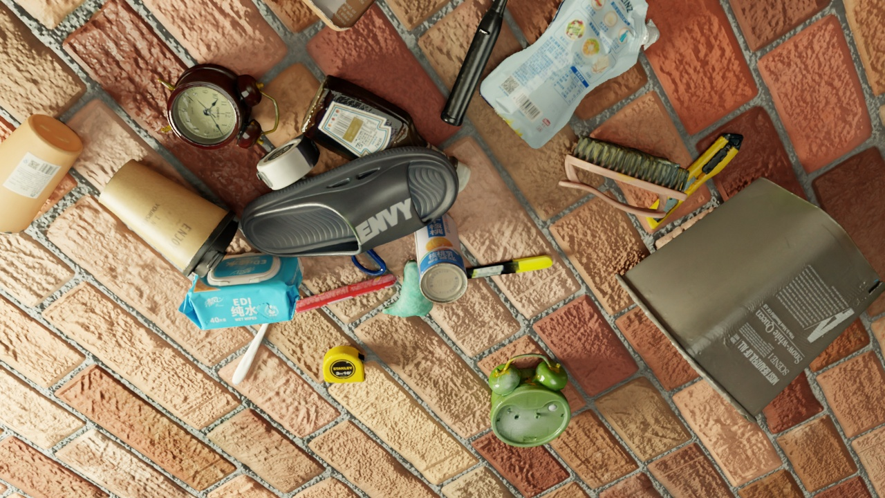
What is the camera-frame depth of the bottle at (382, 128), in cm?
71.7
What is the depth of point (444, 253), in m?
0.716
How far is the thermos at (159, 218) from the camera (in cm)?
72.5
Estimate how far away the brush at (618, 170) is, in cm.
74.8
